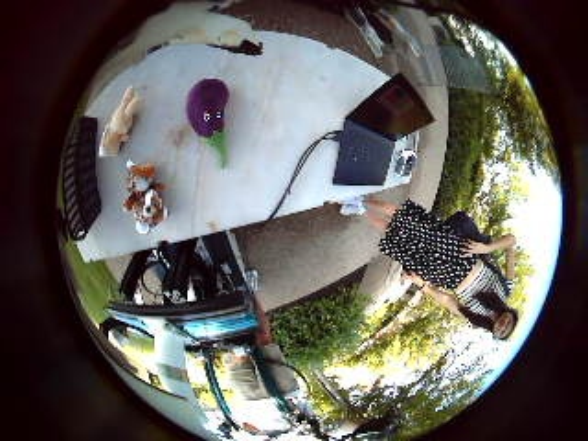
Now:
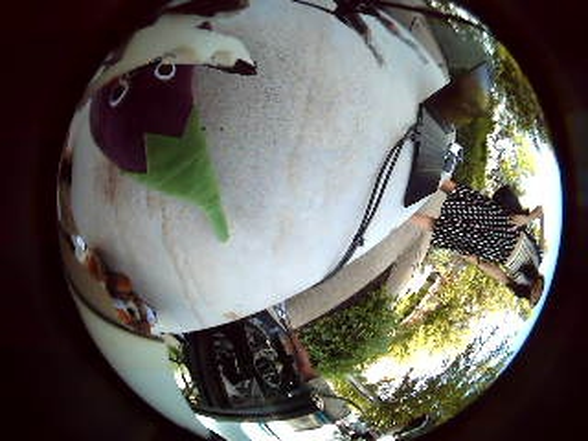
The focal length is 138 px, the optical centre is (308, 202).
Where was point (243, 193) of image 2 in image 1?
[234, 153]
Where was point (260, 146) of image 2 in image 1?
[242, 137]
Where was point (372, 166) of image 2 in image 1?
[297, 152]
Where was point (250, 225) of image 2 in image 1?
[234, 167]
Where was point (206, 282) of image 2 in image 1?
[207, 192]
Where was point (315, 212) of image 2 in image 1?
[263, 168]
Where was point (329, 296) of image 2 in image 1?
[300, 283]
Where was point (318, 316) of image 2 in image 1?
[289, 303]
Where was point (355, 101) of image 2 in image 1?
[287, 120]
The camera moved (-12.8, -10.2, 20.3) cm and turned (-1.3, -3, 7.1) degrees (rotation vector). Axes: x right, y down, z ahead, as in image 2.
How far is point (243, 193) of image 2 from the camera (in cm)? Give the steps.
In image 1: (234, 153)
Lens distortion: too large to triangulate
Depth by eye ≈ 12.5 cm
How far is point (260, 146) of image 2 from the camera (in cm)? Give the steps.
In image 1: (242, 137)
Lens distortion: too large to triangulate
Depth by eye ≈ 11.7 cm
